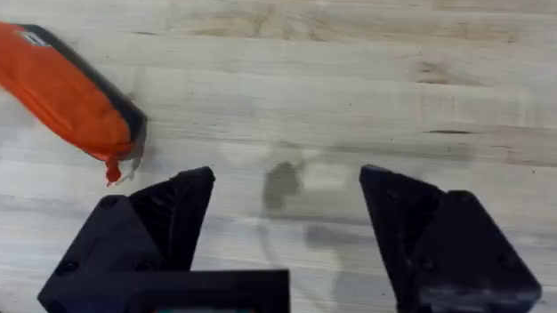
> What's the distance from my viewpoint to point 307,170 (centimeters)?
40.3 centimeters
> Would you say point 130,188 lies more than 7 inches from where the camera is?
yes
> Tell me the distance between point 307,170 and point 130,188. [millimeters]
229 millimeters
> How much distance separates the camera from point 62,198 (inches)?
17.0 inches
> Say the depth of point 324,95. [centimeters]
40.3 centimeters
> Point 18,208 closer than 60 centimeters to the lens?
yes
